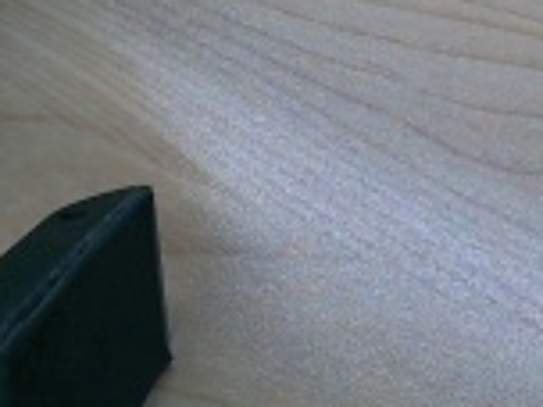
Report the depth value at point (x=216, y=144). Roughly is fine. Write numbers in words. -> Twelve centimetres
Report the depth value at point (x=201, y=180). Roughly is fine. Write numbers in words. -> Twelve centimetres
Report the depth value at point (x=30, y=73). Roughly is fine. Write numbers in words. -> Thirteen centimetres
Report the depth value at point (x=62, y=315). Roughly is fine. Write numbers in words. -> Seven centimetres
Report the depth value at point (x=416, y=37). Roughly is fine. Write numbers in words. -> Twelve centimetres
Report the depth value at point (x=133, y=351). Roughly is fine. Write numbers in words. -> Eight centimetres
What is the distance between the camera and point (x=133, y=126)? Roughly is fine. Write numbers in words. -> Twelve centimetres
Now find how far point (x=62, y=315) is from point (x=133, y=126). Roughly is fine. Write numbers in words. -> Six centimetres
